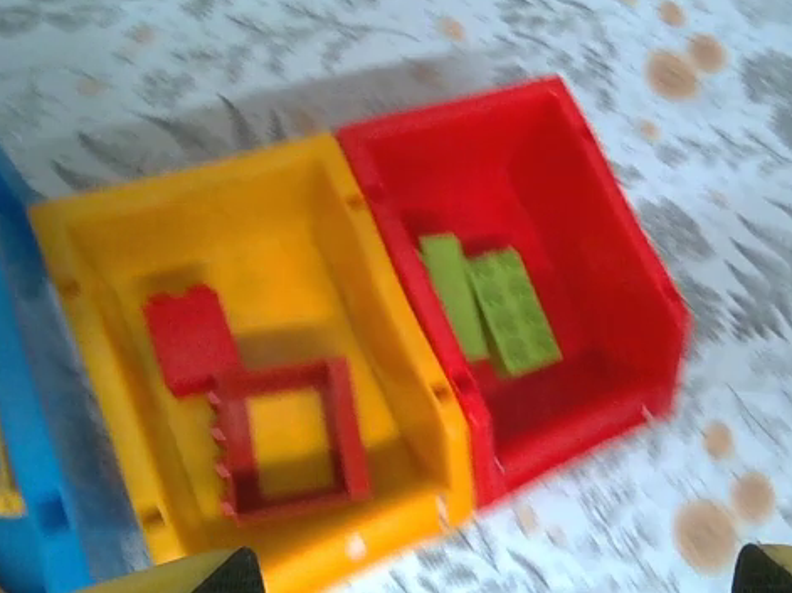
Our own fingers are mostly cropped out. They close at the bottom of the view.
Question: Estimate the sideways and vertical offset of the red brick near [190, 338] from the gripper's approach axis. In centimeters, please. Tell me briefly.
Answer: Move 13.1cm left and 5.2cm down.

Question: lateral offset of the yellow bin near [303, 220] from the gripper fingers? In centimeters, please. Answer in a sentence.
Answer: The left-right offset of the yellow bin near [303, 220] with respect to the end effector is 9.4cm left.

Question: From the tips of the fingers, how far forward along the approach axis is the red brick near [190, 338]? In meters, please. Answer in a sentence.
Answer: Measured along the approach axis, the fingertips are short of the red brick near [190, 338] by 0.186m.

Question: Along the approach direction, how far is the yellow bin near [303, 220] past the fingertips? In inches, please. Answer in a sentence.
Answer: The fingertips would come level with the yellow bin near [303, 220] after a forward move of 9.9in.

